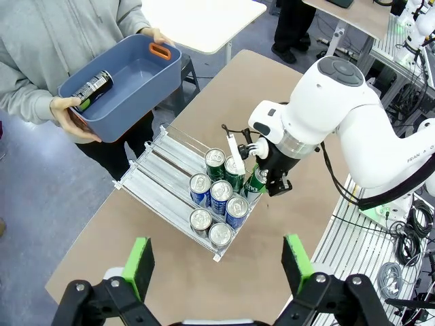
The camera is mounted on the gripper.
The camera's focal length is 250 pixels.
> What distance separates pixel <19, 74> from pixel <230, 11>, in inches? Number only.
42.6
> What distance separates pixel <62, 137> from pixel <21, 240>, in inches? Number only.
37.1
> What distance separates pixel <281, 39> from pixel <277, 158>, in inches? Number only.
81.8
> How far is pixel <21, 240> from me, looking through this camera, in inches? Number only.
55.2
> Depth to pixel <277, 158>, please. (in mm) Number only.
434
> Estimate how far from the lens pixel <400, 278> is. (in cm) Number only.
66.5
